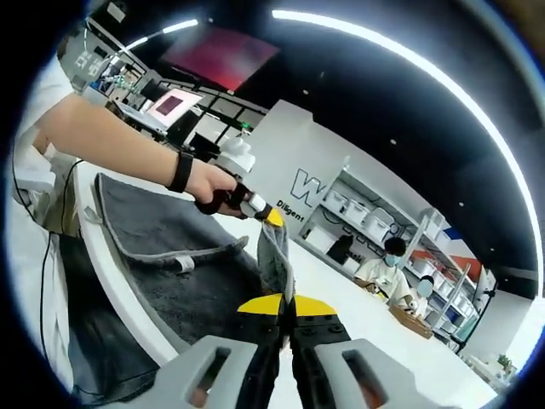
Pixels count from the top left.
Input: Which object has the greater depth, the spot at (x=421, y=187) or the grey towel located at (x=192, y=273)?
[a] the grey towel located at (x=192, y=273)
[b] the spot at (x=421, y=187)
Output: b
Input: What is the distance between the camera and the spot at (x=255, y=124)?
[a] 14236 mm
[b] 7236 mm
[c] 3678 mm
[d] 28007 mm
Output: c
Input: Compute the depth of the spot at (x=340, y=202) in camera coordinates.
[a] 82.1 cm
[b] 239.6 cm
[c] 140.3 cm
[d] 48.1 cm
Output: b
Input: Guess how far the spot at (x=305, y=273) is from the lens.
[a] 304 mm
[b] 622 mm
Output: b
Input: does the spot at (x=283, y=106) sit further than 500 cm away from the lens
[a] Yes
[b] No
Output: b
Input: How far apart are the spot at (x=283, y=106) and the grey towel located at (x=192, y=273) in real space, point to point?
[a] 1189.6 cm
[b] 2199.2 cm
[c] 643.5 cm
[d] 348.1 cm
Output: d
